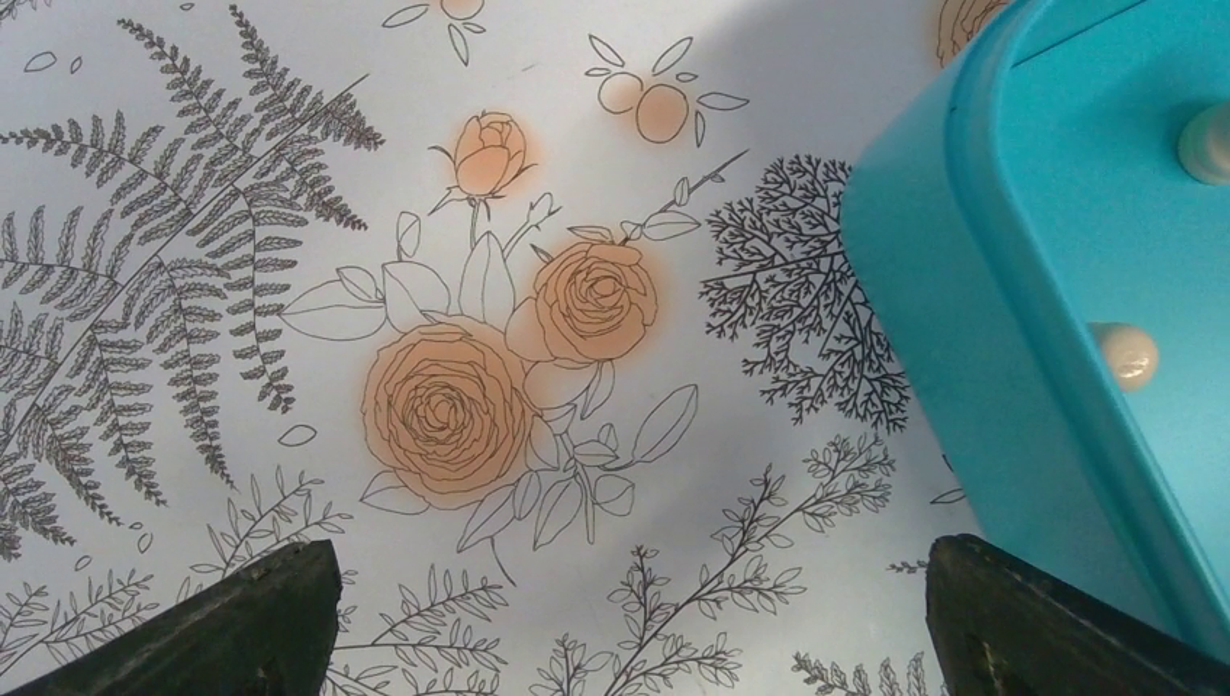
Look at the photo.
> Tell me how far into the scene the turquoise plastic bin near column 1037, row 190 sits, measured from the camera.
It's 0.126m away.
